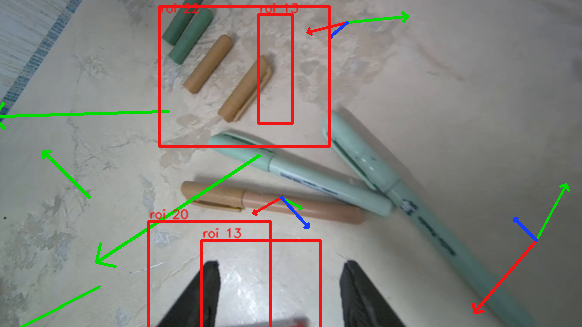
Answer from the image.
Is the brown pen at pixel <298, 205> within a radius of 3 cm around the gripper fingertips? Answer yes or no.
No

